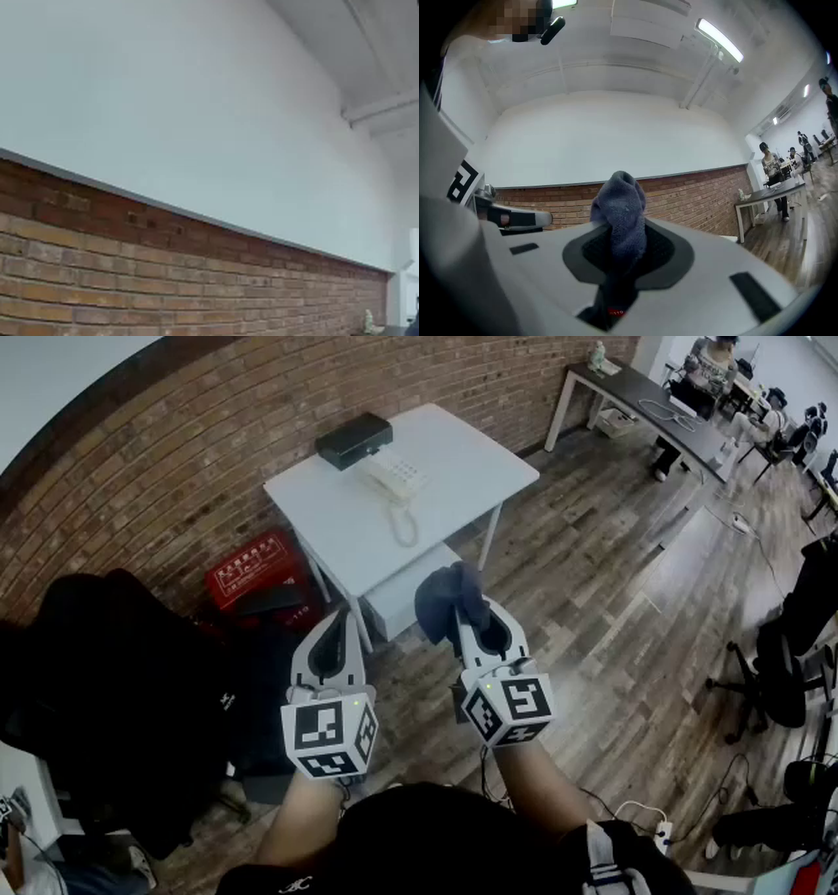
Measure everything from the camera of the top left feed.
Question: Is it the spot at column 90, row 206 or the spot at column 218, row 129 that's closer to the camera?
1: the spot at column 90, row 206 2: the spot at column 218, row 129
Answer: 1

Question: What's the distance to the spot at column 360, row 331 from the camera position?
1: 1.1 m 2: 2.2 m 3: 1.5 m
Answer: 3

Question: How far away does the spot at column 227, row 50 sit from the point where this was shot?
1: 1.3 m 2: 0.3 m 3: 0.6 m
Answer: 1

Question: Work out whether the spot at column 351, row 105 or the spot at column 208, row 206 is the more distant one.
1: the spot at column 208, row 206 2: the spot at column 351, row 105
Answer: 2

